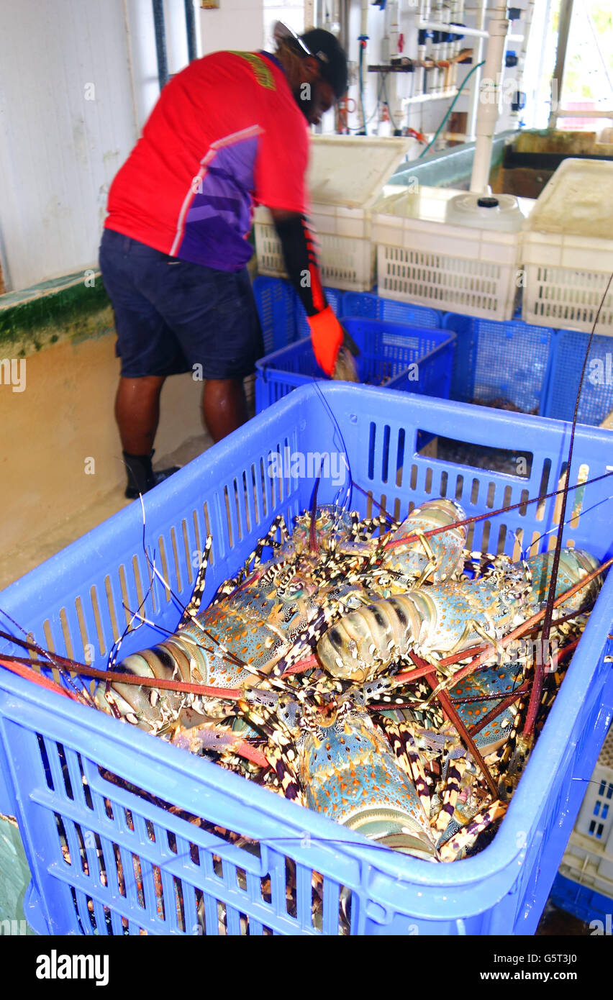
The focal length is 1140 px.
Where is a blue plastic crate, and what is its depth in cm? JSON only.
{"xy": [371, 361], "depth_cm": 379.8}
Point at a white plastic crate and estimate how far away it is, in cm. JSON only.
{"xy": [338, 208], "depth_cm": 366.4}
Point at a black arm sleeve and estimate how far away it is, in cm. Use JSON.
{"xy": [301, 262], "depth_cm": 305.8}
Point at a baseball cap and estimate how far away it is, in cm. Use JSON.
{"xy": [321, 53], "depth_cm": 308.4}
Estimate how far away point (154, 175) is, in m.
3.17
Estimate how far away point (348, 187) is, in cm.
373.7
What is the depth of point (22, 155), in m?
3.74
